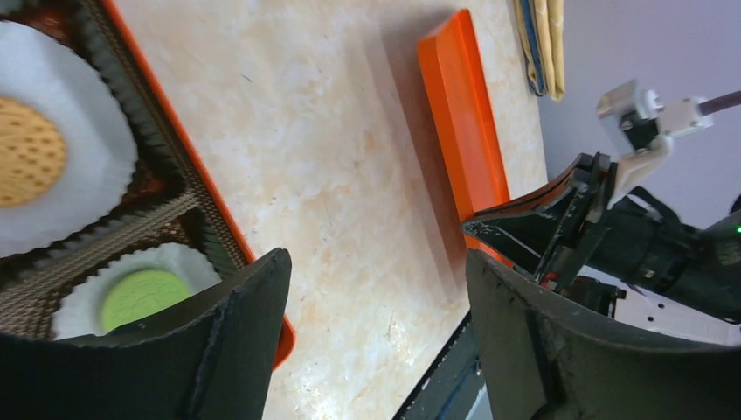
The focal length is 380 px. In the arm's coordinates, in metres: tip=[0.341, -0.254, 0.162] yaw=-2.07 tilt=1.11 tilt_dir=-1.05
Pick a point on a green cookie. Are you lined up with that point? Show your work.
Green cookie: pixel (140, 293)
Where the gripper would land if lowered vertically: (218, 239)
Offset right in the image ≈ -0.048 m
Offset up in the image ≈ -0.026 m
Image right, in the arm's axes = (cos(yaw), sin(yaw)) = (cos(-2.07), sin(-2.07)) = (-0.479, -0.878)
Image up, in the arm's axes = (-sin(yaw), cos(yaw)) = (0.878, -0.479)
Move = offset right × image right + offset up × image up = -0.048 × (-0.479, -0.878) + (-0.026) × (0.878, -0.479) = (0.000, 0.055) m
New position = tip + move = (0.341, -0.254) + (0.000, 0.055) = (0.341, -0.199) m
Distance to move = √(0.000² + 0.055²) = 0.055 m
Lined up (within 0.02 m)? 0.055 ≥ 0.02, so no
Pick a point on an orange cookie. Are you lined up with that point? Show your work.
Orange cookie: pixel (31, 149)
Where the gripper would land if lowered vertically: (218, 239)
Offset right in the image ≈ -0.093 m
Offset up in the image ≈ 0.046 m
Image right, in the arm's axes = (cos(yaw), sin(yaw)) = (cos(-2.07), sin(-2.07)) = (-0.479, -0.878)
Image up, in the arm's axes = (-sin(yaw), cos(yaw)) = (0.878, -0.479)
Move = offset right × image right + offset up × image up = -0.093 × (-0.479, -0.878) + 0.046 × (0.878, -0.479) = (0.085, 0.060) m
New position = tip + move = (0.341, -0.254) + (0.085, 0.060) = (0.426, -0.194) m
Distance to move = √(0.085² + 0.060²) = 0.104 m
Lined up (within 0.02 m)? 0.104 ≥ 0.02, so no
